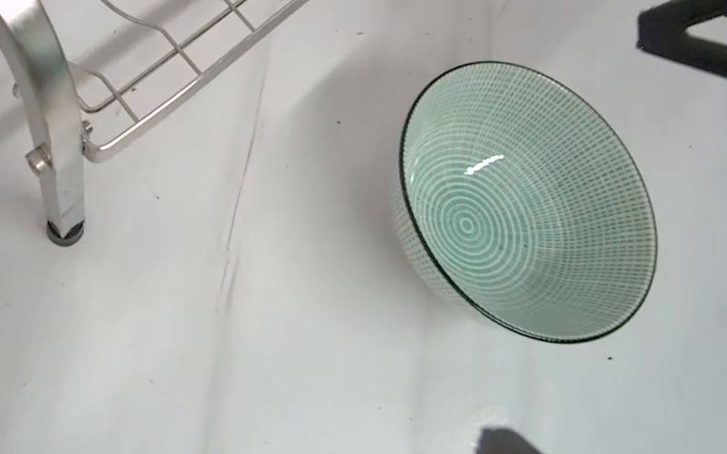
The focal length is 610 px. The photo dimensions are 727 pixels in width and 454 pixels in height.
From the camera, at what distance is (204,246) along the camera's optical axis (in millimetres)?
274

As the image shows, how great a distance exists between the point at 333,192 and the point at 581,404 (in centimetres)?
14.3

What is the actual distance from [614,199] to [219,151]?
0.585 ft

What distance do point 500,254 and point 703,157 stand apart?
162mm

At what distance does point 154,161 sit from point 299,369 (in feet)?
0.353

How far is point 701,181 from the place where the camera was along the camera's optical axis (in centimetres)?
41.7

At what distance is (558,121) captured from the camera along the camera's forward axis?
12.73 inches

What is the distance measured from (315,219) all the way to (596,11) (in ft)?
0.795

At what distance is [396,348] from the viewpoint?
0.993ft

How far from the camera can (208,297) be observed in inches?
10.59

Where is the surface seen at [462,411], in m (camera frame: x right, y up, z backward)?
(0.037, -0.073, -0.308)

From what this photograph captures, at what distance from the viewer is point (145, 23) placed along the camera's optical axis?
0.287 meters

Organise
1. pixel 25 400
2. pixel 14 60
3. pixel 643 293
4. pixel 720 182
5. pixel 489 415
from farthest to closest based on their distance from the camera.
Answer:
pixel 720 182 > pixel 489 415 > pixel 643 293 > pixel 25 400 > pixel 14 60

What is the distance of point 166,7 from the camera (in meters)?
0.297

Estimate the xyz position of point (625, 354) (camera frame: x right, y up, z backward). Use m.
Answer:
(0.117, -0.053, -0.357)

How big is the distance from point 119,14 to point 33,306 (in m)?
0.142

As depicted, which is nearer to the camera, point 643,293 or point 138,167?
point 138,167

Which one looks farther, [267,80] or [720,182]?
[720,182]

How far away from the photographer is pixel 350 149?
32.3 cm

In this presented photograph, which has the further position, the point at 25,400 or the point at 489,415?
the point at 489,415

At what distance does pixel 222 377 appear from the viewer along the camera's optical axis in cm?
26.3

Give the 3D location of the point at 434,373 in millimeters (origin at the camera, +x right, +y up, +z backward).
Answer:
(26, -59, -308)

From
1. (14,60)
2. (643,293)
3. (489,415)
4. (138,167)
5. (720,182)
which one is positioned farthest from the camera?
(720,182)
